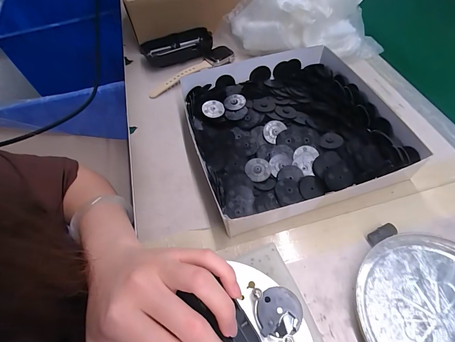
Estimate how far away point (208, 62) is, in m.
0.38
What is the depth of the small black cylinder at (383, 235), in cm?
23.3
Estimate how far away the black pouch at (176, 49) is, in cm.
41.4
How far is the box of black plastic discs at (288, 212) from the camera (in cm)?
30.4
